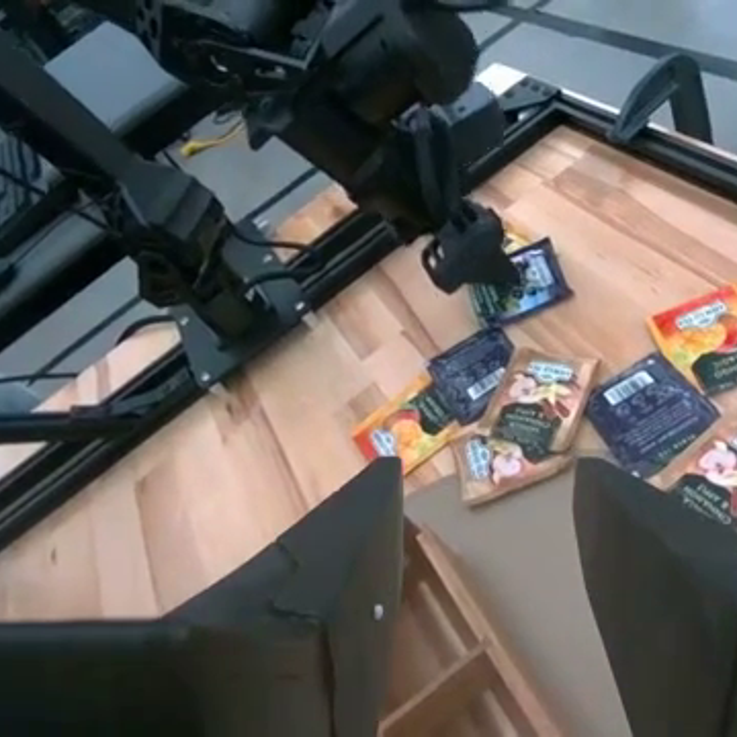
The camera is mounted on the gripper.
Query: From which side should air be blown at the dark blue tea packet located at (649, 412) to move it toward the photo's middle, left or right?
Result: right
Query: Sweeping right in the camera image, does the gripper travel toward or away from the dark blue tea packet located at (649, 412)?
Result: toward
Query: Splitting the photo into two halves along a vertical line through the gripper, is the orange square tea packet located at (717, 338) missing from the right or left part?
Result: left
